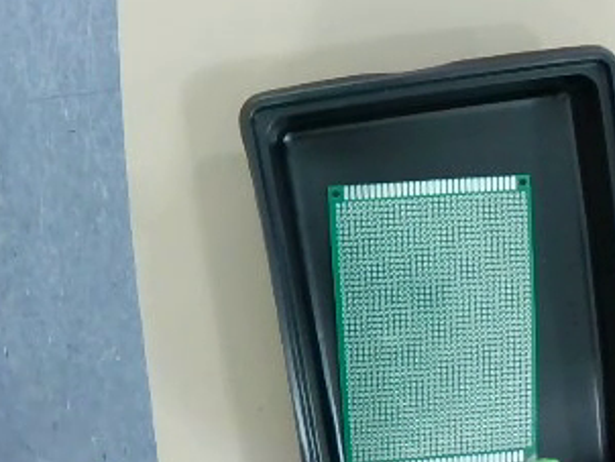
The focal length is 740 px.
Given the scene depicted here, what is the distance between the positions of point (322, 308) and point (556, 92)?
4.88 inches

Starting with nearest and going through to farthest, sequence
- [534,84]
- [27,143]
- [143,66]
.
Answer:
1. [534,84]
2. [143,66]
3. [27,143]

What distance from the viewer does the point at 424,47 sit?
278 mm

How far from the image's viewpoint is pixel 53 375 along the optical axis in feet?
3.97

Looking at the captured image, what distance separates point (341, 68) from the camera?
0.28 metres

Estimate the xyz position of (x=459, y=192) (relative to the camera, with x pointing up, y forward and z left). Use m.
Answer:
(0.015, 0.280, -0.059)

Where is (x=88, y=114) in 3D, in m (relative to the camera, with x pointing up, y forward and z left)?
(0.193, 1.165, 0.361)

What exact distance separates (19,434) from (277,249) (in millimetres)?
1149

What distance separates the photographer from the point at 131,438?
3.974ft

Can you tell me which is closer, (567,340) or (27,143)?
(567,340)

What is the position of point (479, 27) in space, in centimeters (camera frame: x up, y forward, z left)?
(8.1, 27.6, -6.7)

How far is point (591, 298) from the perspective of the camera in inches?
11.08

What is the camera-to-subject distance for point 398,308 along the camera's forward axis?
0.28 meters

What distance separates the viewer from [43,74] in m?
1.16

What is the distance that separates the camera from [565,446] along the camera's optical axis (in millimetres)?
287

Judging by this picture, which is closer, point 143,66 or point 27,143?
point 143,66

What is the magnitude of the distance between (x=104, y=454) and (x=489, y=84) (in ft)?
3.73

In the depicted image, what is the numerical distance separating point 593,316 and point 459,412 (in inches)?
2.66

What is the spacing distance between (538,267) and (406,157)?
69 millimetres

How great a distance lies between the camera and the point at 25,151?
1177mm

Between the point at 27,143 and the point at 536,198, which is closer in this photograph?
the point at 536,198

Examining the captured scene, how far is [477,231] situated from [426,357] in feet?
0.18

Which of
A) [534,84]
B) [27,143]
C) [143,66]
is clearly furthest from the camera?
[27,143]
